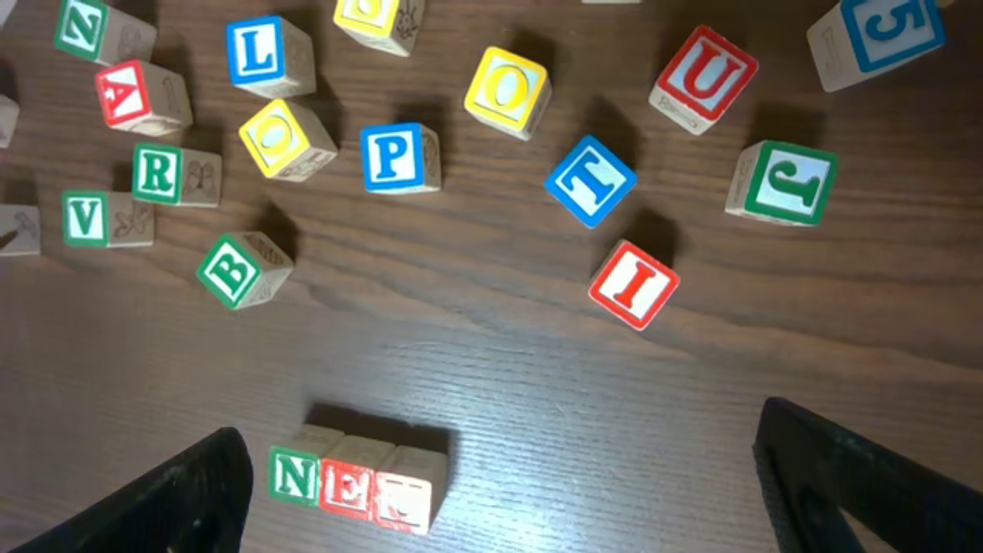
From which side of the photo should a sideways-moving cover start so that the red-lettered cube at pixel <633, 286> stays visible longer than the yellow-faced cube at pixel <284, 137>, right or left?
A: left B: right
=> A
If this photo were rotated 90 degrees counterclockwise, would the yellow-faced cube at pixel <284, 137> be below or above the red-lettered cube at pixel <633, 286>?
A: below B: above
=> A
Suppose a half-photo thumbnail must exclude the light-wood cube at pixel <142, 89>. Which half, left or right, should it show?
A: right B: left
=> A
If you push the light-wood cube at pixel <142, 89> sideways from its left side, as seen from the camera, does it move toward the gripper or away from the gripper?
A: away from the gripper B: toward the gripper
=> B
